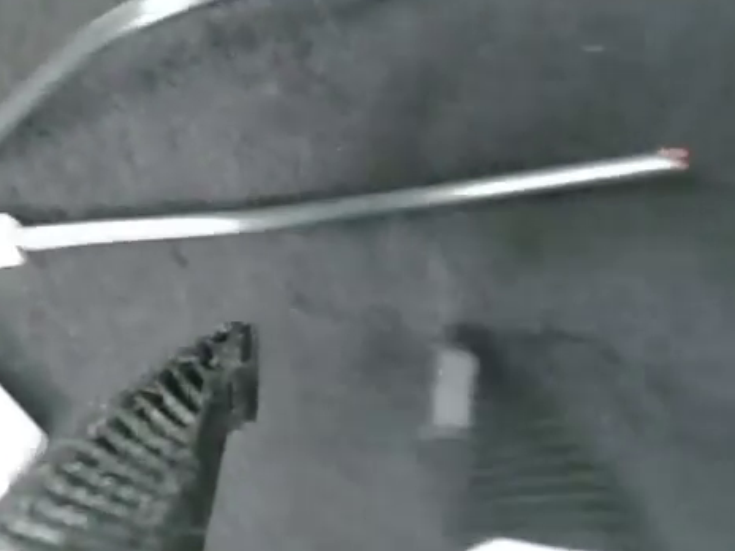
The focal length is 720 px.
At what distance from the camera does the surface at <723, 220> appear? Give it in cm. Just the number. 13.9
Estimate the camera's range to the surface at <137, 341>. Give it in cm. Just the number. 16.3
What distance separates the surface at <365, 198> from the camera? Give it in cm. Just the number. 14.4
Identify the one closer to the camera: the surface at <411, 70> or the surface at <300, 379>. surface at <411, 70>
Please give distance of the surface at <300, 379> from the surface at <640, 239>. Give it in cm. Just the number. 7.6
